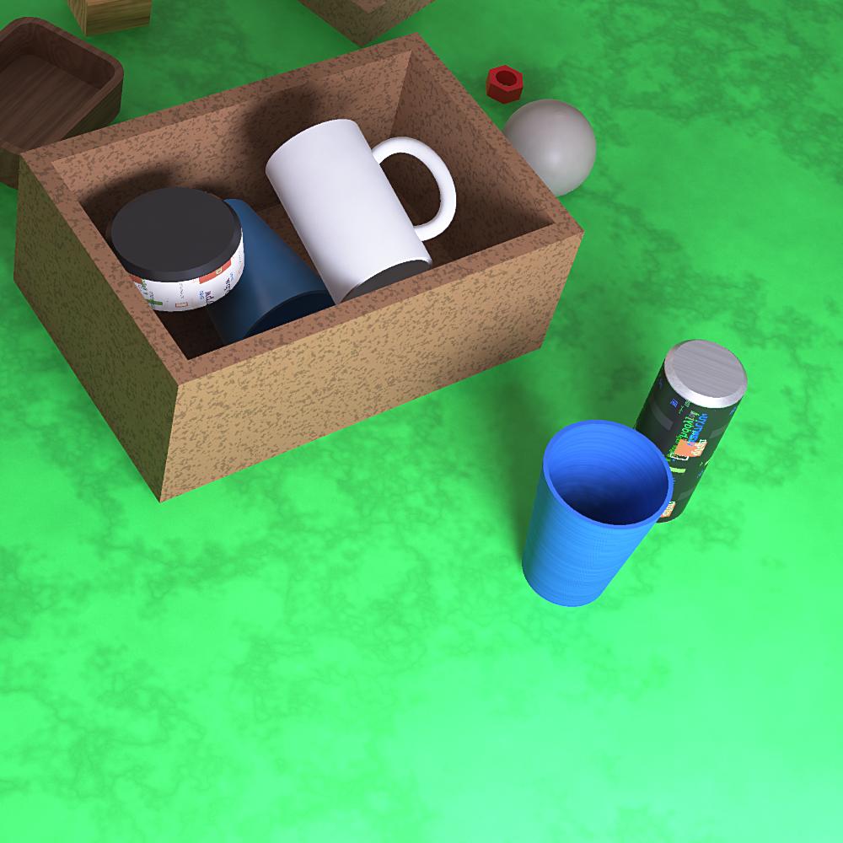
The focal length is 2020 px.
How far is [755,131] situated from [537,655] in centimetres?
53.2

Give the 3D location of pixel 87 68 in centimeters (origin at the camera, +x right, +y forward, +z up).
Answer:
(-24.0, 145.4, 25.4)

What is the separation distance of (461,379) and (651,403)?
16.1cm

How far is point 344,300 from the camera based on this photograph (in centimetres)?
126.5

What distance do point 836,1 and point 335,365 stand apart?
0.677 m

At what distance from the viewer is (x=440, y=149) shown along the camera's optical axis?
54.82 inches

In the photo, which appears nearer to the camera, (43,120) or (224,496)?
(224,496)

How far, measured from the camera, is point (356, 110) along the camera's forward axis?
4.578 feet

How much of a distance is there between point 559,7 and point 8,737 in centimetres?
78.0

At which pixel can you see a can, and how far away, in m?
(179, 247), 1.250 m

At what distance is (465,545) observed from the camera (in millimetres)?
1286

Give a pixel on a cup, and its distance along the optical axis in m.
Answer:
[601, 491], 1.270 m

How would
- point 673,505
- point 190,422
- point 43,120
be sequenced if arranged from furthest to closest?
point 43,120 → point 673,505 → point 190,422

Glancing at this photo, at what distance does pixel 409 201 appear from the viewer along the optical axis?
1.452 m

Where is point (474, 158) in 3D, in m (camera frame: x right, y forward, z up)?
(0.035, 1.360, 0.177)

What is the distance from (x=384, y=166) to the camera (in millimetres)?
1464

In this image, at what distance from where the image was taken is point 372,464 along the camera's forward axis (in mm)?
1311

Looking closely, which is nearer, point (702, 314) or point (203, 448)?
point (203, 448)

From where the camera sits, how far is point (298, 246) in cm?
140.9
